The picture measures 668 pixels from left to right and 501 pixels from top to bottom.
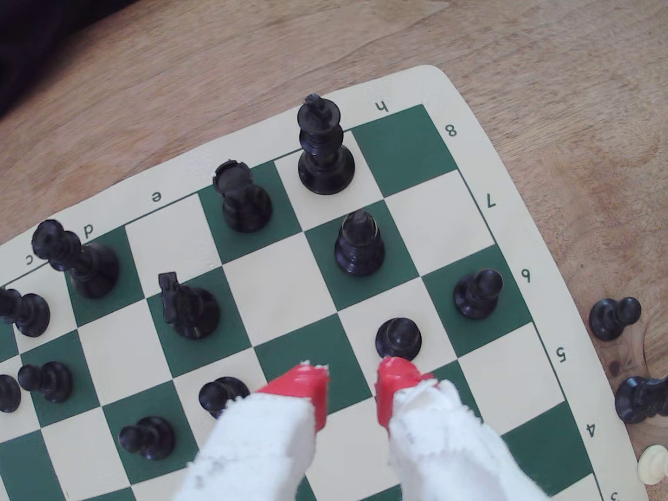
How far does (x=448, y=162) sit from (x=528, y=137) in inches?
1.72

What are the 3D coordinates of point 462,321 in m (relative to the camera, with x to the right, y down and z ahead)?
(0.053, 0.029, 0.230)

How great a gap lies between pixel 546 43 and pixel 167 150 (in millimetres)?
206

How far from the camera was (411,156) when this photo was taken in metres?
0.252

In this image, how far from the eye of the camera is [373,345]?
228mm

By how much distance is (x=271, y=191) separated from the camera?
250 mm

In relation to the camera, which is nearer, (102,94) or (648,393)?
(648,393)

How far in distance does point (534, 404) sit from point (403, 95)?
0.153 m

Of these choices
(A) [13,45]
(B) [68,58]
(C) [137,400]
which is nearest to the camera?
(C) [137,400]

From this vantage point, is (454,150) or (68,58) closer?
(454,150)

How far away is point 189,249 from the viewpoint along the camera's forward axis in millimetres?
244

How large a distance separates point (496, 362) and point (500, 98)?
0.127m

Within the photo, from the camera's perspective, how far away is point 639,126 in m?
0.256

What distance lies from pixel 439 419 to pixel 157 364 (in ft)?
0.540

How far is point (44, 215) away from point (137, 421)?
115mm

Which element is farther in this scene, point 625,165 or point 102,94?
point 102,94

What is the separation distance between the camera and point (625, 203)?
0.244 meters

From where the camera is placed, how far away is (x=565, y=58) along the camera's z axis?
26.9 cm

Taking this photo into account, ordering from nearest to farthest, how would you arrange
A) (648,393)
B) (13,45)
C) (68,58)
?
(648,393) → (13,45) → (68,58)

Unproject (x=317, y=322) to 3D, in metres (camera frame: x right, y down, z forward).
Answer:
(-0.006, 0.029, 0.232)

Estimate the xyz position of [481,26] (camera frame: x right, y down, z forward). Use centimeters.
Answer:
(7.9, -12.1, 27.6)

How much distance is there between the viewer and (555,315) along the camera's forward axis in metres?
0.229

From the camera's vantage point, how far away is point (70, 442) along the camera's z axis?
0.220 m
